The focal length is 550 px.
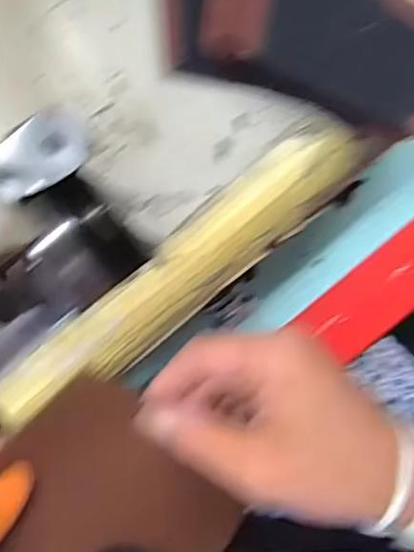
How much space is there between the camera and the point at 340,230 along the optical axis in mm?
457

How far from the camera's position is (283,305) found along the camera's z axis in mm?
459

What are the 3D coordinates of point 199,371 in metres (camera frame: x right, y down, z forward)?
(-0.005, 0.044, 0.259)

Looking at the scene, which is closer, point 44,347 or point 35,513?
point 35,513

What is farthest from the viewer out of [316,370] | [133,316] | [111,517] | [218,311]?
[218,311]

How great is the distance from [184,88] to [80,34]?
0.062 meters

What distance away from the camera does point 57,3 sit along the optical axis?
0.893 ft

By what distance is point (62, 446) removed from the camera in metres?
0.260

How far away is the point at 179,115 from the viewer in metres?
0.284

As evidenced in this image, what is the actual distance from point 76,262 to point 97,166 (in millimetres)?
54

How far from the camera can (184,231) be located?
294mm

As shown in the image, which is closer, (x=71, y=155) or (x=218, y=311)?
(x=71, y=155)

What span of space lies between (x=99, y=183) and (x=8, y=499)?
156mm

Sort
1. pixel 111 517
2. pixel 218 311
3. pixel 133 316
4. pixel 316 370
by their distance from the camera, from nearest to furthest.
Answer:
pixel 316 370, pixel 111 517, pixel 133 316, pixel 218 311

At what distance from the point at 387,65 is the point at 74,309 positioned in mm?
204

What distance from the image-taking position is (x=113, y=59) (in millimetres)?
278

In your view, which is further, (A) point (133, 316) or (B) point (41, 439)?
(A) point (133, 316)

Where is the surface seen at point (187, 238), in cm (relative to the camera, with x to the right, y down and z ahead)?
(-1.2, -2.0, 29.5)

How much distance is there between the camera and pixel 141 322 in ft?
0.985

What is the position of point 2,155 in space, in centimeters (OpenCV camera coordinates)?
(-10.6, -6.2, 27.0)

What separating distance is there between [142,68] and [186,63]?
0.90 inches

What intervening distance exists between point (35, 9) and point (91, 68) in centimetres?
4.2

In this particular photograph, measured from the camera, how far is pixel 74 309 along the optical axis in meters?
0.294
